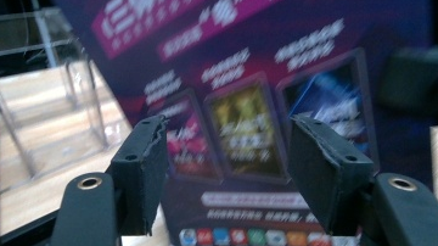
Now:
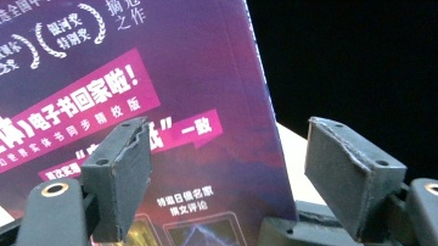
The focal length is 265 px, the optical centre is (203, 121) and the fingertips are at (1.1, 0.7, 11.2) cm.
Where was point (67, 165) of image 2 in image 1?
[188, 31]
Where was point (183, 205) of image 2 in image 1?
[303, 55]
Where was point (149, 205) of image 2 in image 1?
[266, 63]
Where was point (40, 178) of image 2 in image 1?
[157, 55]
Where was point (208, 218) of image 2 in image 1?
[330, 64]
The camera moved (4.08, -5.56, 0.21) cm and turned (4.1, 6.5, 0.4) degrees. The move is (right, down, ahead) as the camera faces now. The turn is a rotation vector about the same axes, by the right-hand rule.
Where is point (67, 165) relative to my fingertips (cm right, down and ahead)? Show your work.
Match in image 1: (188, 31)
Lens distortion: small
Without the rotation = (188, 31) rotated by (-4.1, -6.5, -0.4) degrees = (158, 51)
Parallax in y = 51 - 165 = -114 px
Pixels from centre = 51 - 121 = -70 px
Depth = (focal length · move down - pixels from centre · move ahead) / parallax = (265 · (-5.56) - (-70) · 0.21) / (-114) = (-1473.4 - (-14.7)) / (-114) = -1458.7 / (-114) = 12.8 cm
Right of the camera = (x - centre x) · depth / focal length = (67 - 203) · 12.8 / 265 = -6.6 cm
Down from the camera = (y - centre y) · depth / focal length = (165 - 121) · 12.8 / 265 = 2.1 cm
From the fingertips = (right, down, depth) - fingertips = (-6.6, 2.1, 12.8) - (1.1, 0.7, 11.2) = (-7.7, 1.4, 1.6) cm
Between the fingers? no
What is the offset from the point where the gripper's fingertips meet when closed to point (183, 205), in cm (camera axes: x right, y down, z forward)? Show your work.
Match in image 1: (303, 55)
Lens distortion: small
Without the rotation = (303, 55) rotated by (-4.1, -6.5, -0.4) degrees = (268, 76)
Parallax in y = 76 - 205 = -129 px
Pixels from centre = 76 - 121 = -45 px
Depth = (focal length · move down - pixels from centre · move ahead) / parallax = (265 · (-5.56) - (-45) · 0.21) / (-129) = (-1473.4 - (-9.45)) / (-129) = -1463.95 / (-129) = 11.3 cm
Right of the camera = (x - centre x) · depth / focal length = (183 - 203) · 11.3 / 265 = -0.9 cm
Down from the camera = (y - centre y) · depth / focal length = (205 - 121) · 11.3 / 265 = 3.6 cm
From the fingertips = (right, down, depth) - fingertips = (-0.9, 3.6, 11.3) - (1.1, 0.7, 11.2) = (-2.0, 2.9, 0.1) cm
Between the fingers? no
